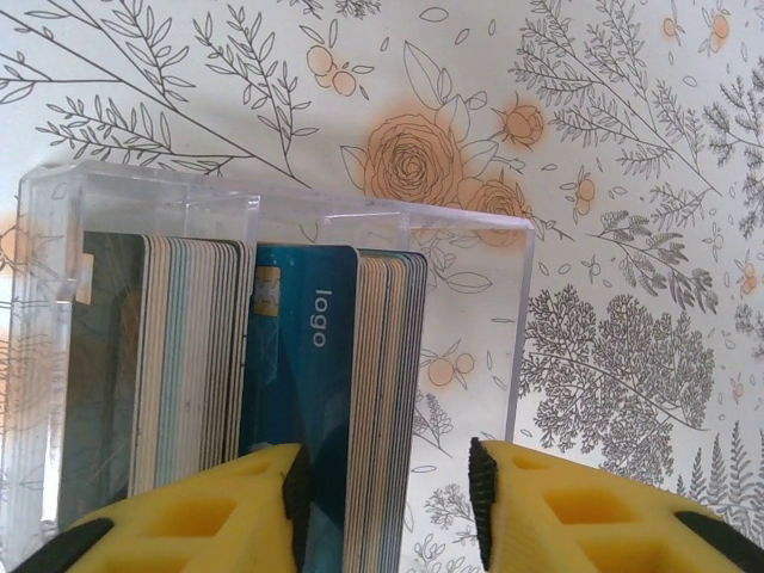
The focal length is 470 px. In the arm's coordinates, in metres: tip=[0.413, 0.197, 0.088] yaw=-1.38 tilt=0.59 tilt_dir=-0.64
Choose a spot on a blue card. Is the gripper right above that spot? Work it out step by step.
Blue card: at (299, 367)
Going straight down, the gripper lands at: (370, 446)
Error right in the image: about -0.014 m
Error up in the image: about 0.019 m
Image right, in the arm's axes = (cos(yaw), sin(yaw)) = (cos(-1.38), sin(-1.38)) = (0.190, -0.982)
Image up, in the arm's axes = (-sin(yaw), cos(yaw)) = (0.982, 0.190)
Move = error right * image right + error up * image up = -0.014 * (0.190, -0.982) + 0.019 * (0.982, 0.190) = (0.016, 0.017) m
Goal = tip + move = (0.413, 0.197) + (0.016, 0.017) = (0.429, 0.214) m
Distance to move = sqrt(0.016^2 + 0.017^2) = 0.023 m
Lined up (within 0.02 m)? 0.023 >= 0.02, so no
